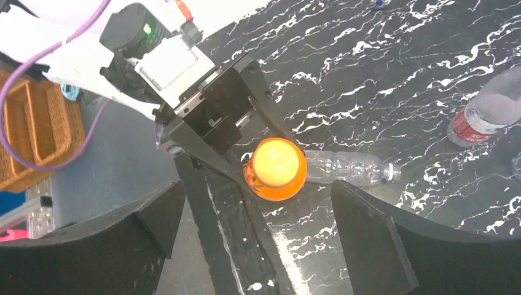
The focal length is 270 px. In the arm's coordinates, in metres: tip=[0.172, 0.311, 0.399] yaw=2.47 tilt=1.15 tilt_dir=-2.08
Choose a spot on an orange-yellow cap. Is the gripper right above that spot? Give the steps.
Orange-yellow cap: at (282, 170)
Where the gripper would land: (327, 207)
Offset right in the image ≈ -0.002 m
Offset up in the image ≈ 0.018 m
Image right, in the arm's axes = (cos(yaw), sin(yaw)) = (cos(2.47), sin(2.47)) = (-0.783, 0.622)
Image up, in the arm's axes = (-sin(yaw), cos(yaw)) = (-0.622, -0.783)
Move = offset right × image right + offset up × image up = -0.002 × (-0.783, 0.622) + 0.018 × (-0.622, -0.783) = (-0.010, -0.015) m
New position = tip + move = (0.172, 0.311) + (-0.010, -0.015) = (0.162, 0.296) m
Distance to move = √((-0.010)² + (-0.015)²) = 0.018 m
Lined up (within 0.02 m)? 0.018 < 0.02, so yes
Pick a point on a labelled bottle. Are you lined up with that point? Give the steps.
Labelled bottle: at (491, 112)
Where the gripper would land: (327, 207)
Offset right in the image ≈ 0.230 m
Offset up in the image ≈ 0.110 m
Image right, in the arm's axes = (cos(yaw), sin(yaw)) = (cos(2.47), sin(2.47)) = (-0.783, 0.622)
Image up, in the arm's axes = (-sin(yaw), cos(yaw)) = (-0.622, -0.783)
Move = offset right × image right + offset up × image up = 0.230 × (-0.783, 0.622) + 0.110 × (-0.622, -0.783) = (-0.249, 0.057) m
New position = tip + move = (0.172, 0.311) + (-0.249, 0.057) = (-0.077, 0.368) m
Distance to move = √((-0.249)² + 0.057²) = 0.255 m
Lined up (within 0.02 m)? 0.255 ≥ 0.02, so no
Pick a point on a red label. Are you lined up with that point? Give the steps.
Red label: at (464, 130)
Where the gripper would land: (327, 207)
Offset right in the image ≈ 0.220 m
Offset up in the image ≈ 0.107 m
Image right, in the arm's axes = (cos(yaw), sin(yaw)) = (cos(2.47), sin(2.47)) = (-0.783, 0.622)
Image up, in the arm's axes = (-sin(yaw), cos(yaw)) = (-0.622, -0.783)
Move = offset right × image right + offset up × image up = 0.220 × (-0.783, 0.622) + 0.107 × (-0.622, -0.783) = (-0.239, 0.053) m
New position = tip + move = (0.172, 0.311) + (-0.239, 0.053) = (-0.067, 0.364) m
Distance to move = √((-0.239)² + 0.053²) = 0.245 m
Lined up (within 0.02 m)? 0.245 ≥ 0.02, so no
